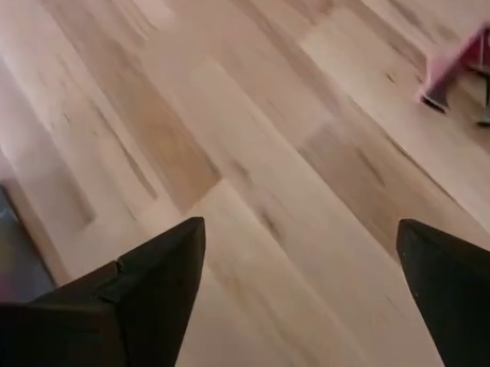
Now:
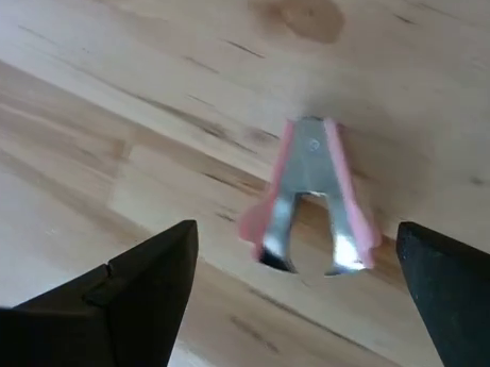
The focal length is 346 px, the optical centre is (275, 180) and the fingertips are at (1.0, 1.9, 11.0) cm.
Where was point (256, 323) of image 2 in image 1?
[376, 160]
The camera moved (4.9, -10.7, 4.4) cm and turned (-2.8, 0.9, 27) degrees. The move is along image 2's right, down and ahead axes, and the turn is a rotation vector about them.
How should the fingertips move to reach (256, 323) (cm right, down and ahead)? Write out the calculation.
Match in image 1: (376, 160)
Lens distortion: small
With the camera's turn undone = (376, 160) rotated by (2.8, -0.9, -27) degrees = (347, 101)
Shift in y = 101 - 323 = -222 px
Pixels from centre = 101 - 180 = -79 px
Depth = (focal length × move down - pixels from centre × move ahead) / shift = (346 × (-10.7) - (-79) × 4.4) / (-222) = (-3702.2 - (-347.6)) / (-222) = -3354.6 / (-222) = 15.1 cm
Right of the camera = (x - centre x) × depth / focal length = (256 - 275) × 15.1 / 346 = -0.8 cm
Down from the camera = (y - centre y) × depth / focal length = (323 - 180) × 15.1 / 346 = 6.2 cm
From the fingertips = (right, down, depth) - fingertips = (-0.8, 6.2, 15.1) - (1.0, 1.9, 11.0) = (-1.8, 4.3, 4.1) cm
Would the fingertips close on that exact spot? no
